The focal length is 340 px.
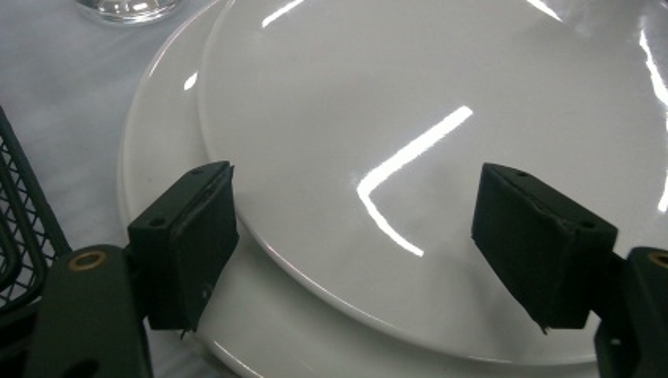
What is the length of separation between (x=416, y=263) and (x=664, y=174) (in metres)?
0.109

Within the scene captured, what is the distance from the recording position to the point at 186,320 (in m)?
0.069

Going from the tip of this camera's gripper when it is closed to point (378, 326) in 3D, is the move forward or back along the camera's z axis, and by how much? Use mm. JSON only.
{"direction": "back", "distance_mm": 22}

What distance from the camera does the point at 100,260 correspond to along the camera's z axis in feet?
0.209

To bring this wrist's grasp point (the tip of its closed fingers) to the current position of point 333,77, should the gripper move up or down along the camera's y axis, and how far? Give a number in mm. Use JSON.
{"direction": "up", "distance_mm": 53}

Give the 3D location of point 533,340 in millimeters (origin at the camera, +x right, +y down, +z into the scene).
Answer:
(50, 38, 85)

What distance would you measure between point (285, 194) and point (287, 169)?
0.012 meters

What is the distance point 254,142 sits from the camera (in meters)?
0.126

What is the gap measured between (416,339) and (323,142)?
0.077m

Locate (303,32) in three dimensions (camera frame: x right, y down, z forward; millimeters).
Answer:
(-15, -76, 165)

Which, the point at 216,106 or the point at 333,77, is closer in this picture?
the point at 216,106

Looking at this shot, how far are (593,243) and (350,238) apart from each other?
6.1cm

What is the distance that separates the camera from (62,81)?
0.497 ft

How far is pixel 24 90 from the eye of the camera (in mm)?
147

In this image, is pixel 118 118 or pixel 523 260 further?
pixel 118 118

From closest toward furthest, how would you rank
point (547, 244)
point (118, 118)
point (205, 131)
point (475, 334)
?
1. point (547, 244)
2. point (475, 334)
3. point (205, 131)
4. point (118, 118)

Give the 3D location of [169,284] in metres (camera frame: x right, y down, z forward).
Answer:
(-0.033, 0.019, 0.067)

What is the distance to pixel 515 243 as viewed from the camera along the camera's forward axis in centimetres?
7.7

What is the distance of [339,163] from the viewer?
5.07 inches

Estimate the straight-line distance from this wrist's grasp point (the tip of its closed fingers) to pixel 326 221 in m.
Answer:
0.015

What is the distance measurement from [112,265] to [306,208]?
60 mm

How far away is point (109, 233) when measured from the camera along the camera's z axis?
12.4 cm

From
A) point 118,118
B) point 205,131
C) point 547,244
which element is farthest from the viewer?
point 118,118

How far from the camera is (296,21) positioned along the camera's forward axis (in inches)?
6.55

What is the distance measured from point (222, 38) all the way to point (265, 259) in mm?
100

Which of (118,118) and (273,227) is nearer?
(273,227)

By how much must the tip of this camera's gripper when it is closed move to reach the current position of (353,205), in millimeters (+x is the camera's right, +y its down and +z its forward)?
(-3, 4, 5)
